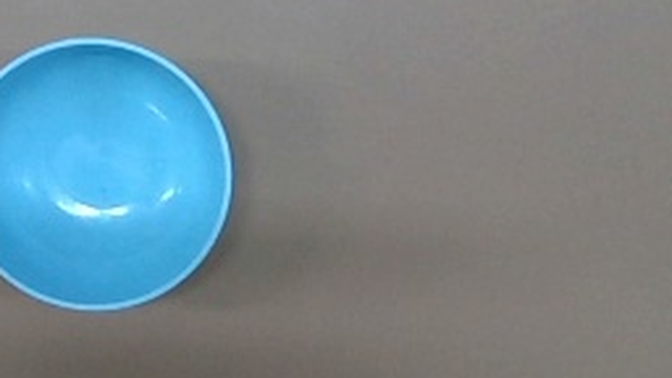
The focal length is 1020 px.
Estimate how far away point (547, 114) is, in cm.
53.9
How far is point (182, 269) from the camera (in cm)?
50.1
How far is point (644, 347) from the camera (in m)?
0.560
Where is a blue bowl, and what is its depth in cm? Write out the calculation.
Pixel: (90, 153)
Opposite edges: (94, 38), (94, 308)
Size in pixels = 308 − 38 = 270 px
True size ≈ 13.4 cm
Depth = focal length × true size / size in pixels = 1020 × 13.4 / 270 = 50.6 cm
